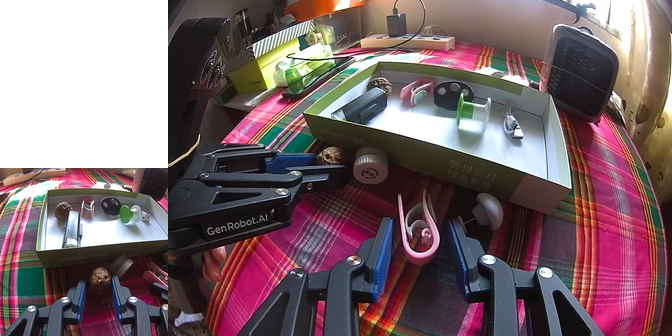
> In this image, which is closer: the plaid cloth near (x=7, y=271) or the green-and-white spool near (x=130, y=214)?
Of the plaid cloth near (x=7, y=271) and the green-and-white spool near (x=130, y=214), the shallower in depth is the plaid cloth.
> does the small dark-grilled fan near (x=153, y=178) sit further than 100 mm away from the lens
Yep.
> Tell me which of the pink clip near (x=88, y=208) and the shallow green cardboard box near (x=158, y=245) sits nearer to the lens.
Depth-wise, of the pink clip near (x=88, y=208) and the shallow green cardboard box near (x=158, y=245), the nearer is the shallow green cardboard box.
